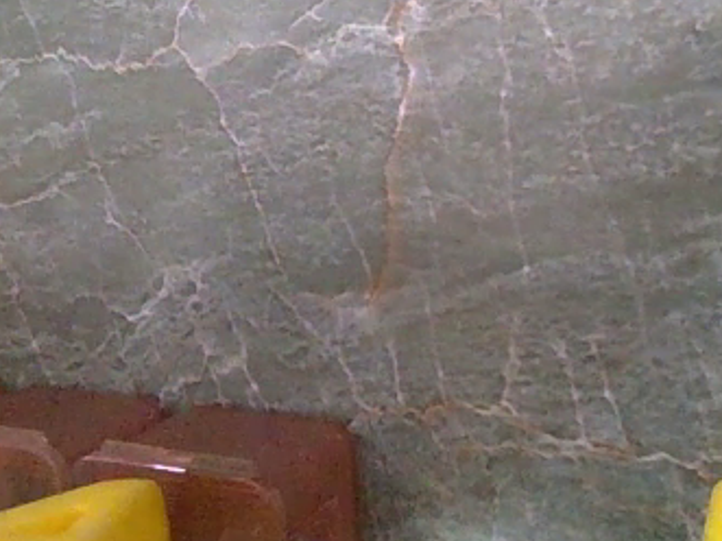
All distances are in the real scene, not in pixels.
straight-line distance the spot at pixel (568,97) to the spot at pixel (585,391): 3.5 centimeters.
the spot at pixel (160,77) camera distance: 11.7 centimeters.
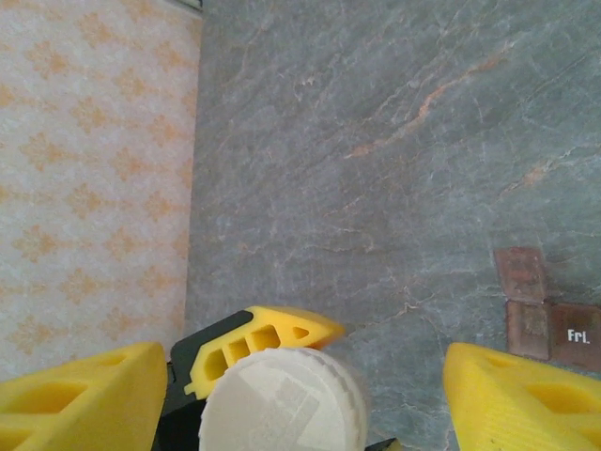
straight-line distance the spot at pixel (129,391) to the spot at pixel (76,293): 63.6 centimeters.
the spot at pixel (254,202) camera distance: 51.8 centimeters.
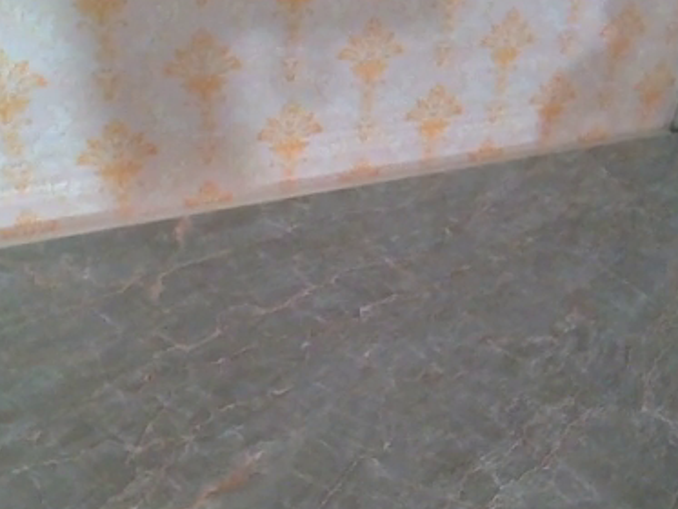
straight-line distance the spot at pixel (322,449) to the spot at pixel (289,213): 23.9 centimeters.
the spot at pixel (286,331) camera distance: 44.9 centimeters.
